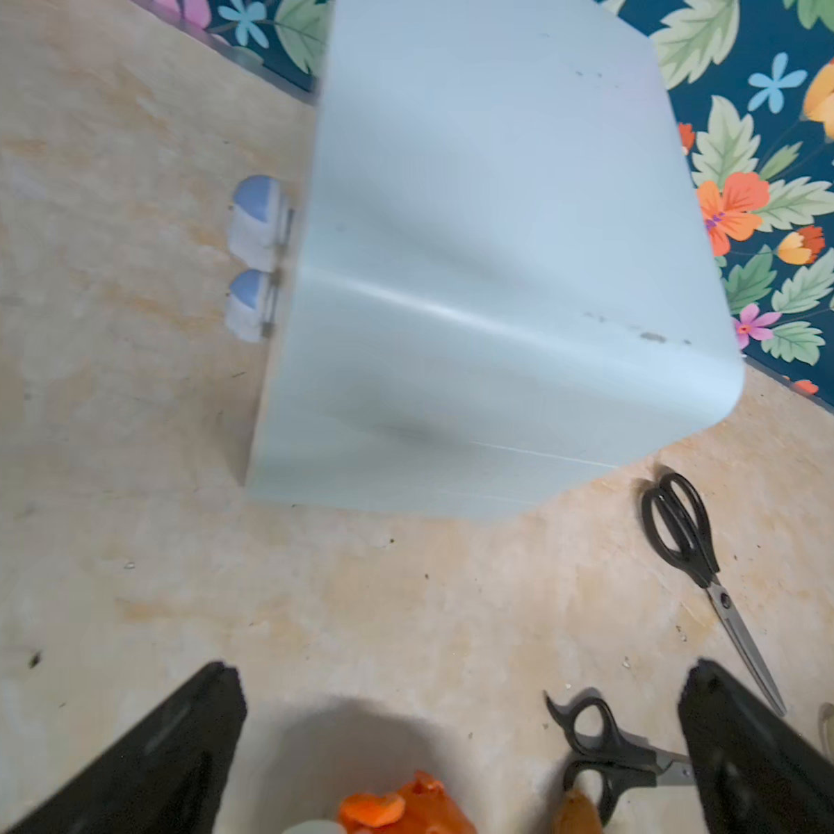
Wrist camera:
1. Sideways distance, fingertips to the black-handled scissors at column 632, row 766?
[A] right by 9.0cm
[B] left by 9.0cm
A
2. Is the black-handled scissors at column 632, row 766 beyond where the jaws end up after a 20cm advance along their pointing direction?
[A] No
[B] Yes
A
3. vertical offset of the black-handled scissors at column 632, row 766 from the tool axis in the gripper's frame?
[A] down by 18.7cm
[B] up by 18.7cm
A
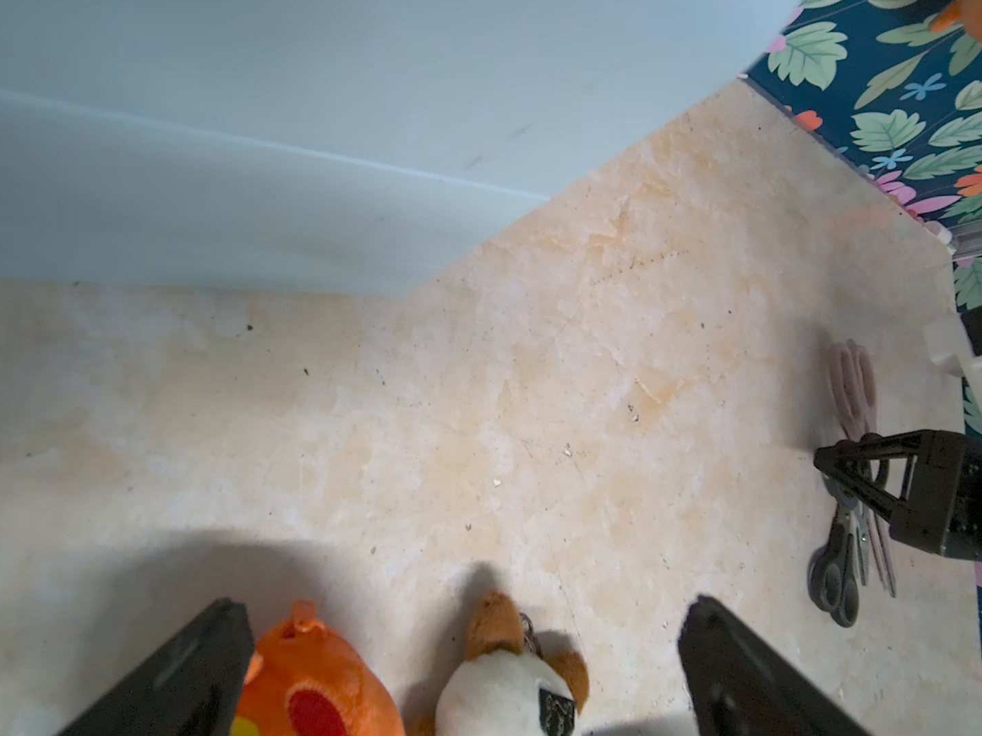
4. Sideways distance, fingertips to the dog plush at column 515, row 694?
Right by 1.6cm.
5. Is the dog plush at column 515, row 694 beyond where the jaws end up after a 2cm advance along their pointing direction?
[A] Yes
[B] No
A
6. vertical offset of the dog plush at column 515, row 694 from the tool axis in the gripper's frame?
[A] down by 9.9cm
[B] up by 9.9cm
A
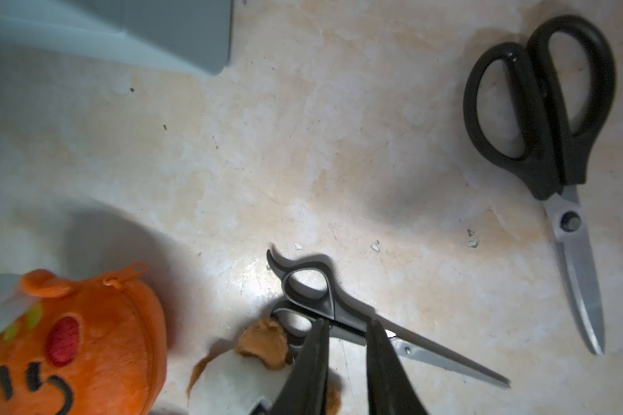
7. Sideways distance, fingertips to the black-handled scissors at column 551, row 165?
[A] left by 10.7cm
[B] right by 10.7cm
B
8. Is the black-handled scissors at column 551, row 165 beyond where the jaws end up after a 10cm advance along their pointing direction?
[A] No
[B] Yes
A
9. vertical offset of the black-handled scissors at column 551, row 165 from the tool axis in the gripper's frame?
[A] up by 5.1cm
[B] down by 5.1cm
A
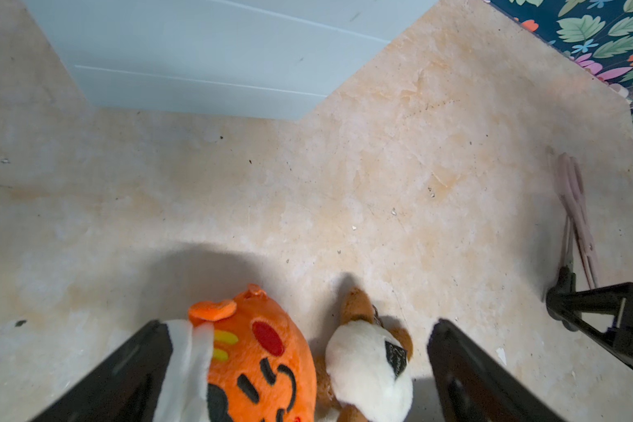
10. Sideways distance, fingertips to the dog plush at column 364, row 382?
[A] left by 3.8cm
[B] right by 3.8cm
B
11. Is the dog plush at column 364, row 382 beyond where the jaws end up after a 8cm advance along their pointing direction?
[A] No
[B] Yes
A
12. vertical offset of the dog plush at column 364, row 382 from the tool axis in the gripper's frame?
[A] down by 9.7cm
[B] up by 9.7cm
A
